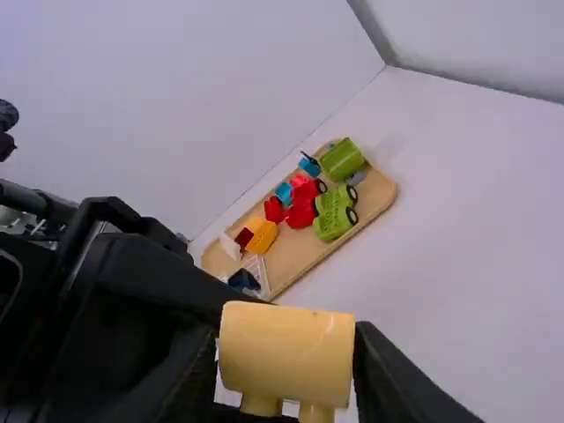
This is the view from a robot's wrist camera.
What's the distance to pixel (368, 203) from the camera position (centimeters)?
50 centimeters

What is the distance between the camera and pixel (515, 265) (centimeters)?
31 centimeters

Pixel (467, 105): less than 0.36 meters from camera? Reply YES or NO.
NO

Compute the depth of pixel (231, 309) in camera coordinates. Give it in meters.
0.09 meters

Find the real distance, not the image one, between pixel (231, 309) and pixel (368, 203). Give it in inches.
17 inches

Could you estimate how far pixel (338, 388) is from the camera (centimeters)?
8 centimeters

